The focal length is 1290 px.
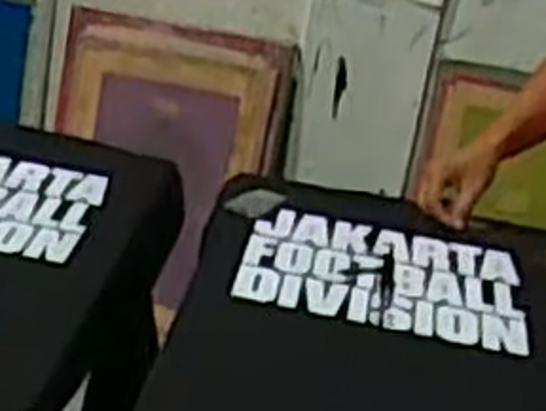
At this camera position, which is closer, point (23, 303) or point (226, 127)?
point (23, 303)

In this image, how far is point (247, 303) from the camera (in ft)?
4.317

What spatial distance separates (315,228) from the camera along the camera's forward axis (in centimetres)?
151.3

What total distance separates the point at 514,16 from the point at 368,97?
14.34 inches

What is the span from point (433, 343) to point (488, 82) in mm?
1618

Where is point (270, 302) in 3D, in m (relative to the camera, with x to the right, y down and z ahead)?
(-0.003, 0.099, 1.325)

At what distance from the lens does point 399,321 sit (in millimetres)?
1341

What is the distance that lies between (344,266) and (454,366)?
182 millimetres

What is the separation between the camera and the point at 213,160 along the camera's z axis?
2.926m

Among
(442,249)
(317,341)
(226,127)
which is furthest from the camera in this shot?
(226,127)

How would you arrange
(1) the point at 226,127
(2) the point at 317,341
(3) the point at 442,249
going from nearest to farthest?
(2) the point at 317,341 → (3) the point at 442,249 → (1) the point at 226,127

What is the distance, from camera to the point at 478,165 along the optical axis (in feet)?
5.124

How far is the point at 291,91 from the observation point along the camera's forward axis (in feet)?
9.707

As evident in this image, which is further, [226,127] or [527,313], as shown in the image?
[226,127]

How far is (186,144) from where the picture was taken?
2.929m

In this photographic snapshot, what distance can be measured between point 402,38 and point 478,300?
1553 millimetres

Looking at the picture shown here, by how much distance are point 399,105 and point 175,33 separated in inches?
20.79

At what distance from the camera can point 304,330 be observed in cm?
131.5

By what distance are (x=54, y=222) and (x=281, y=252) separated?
0.839 feet

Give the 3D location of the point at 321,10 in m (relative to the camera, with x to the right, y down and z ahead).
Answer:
(0.109, -0.442, 2.922)

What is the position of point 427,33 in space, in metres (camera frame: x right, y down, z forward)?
(0.340, -0.381, 2.868)

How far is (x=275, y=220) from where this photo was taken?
1508 millimetres
